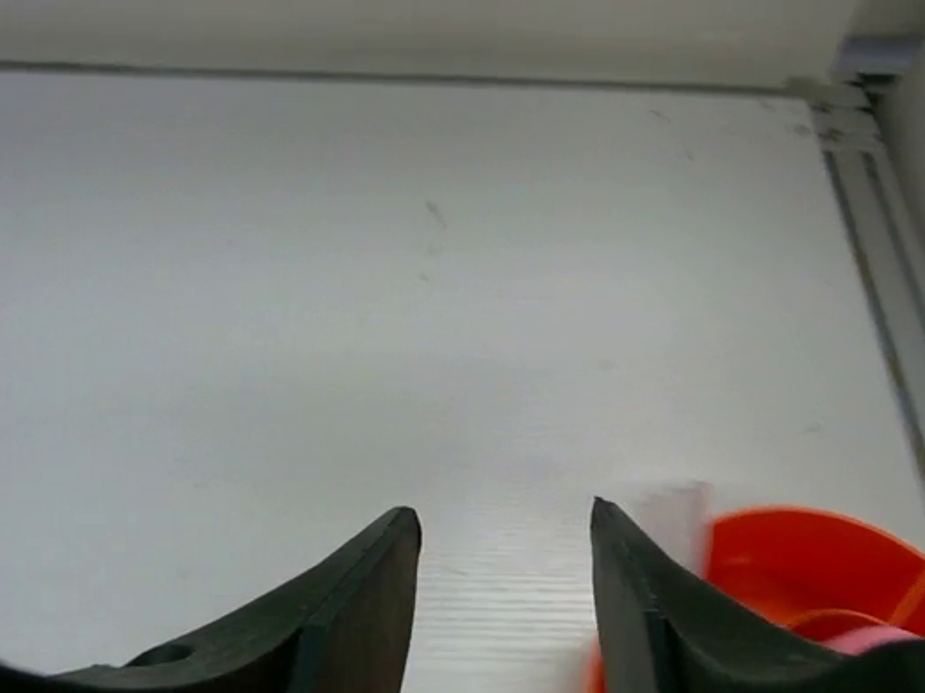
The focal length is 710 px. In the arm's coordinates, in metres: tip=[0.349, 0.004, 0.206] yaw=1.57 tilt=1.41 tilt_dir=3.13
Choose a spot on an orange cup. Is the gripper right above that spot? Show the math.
Orange cup: pixel (831, 549)
Spot straight below the gripper: (501, 686)
Error right in the picture ~ 0.121 m
Error up in the picture ~ 0.033 m
Picture right, in the arm's axes = (cos(yaw), sin(yaw)) = (cos(1.57), sin(1.57)) = (0.001, 1.000)
Picture up, in the arm's axes = (-sin(yaw), cos(yaw)) = (-1.000, 0.001)
Move = error right * picture right + error up * picture up = 0.121 * (0.001, 1.000) + 0.033 * (-1.000, 0.001) = (-0.033, 0.121) m
Goal = tip + move = (0.349, 0.004) + (-0.033, 0.121) = (0.316, 0.125) m
Length of the move = sqrt((-0.033)**2 + 0.121**2) = 0.125 m
Lined up (within 0.02 m)? 0.125 >= 0.02, so no
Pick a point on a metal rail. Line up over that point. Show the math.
Metal rail: pixel (900, 264)
Spot straight below the gripper: (501, 686)
Error right in the picture ~ 0.260 m
Error up in the picture ~ 0.264 m
Picture right, in the arm's axes = (cos(yaw), sin(yaw)) = (cos(1.57), sin(1.57)) = (0.001, 1.000)
Picture up, in the arm's axes = (-sin(yaw), cos(yaw)) = (-1.000, 0.001)
Move = error right * picture right + error up * picture up = 0.260 * (0.001, 1.000) + 0.264 * (-1.000, 0.001) = (-0.264, 0.260) m
Goal = tip + move = (0.349, 0.004) + (-0.264, 0.260) = (0.085, 0.264) m
Length of the move = sqrt((-0.264)**2 + 0.260**2) = 0.371 m
Lined up already (within 0.02 m)? 0.371 >= 0.02, so no
